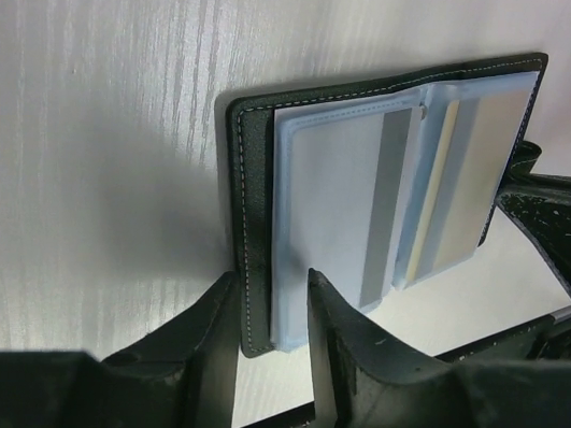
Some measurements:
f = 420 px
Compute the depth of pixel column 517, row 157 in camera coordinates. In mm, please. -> 210 millimetres or so.
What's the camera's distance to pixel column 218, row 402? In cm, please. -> Its depth is about 8.7 centimetres.
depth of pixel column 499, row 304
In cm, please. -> Roughly 31.3 centimetres from the viewpoint.
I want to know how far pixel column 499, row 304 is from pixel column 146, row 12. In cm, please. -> About 31.0 centimetres apart.
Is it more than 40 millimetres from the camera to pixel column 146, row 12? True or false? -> true
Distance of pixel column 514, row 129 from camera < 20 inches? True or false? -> true
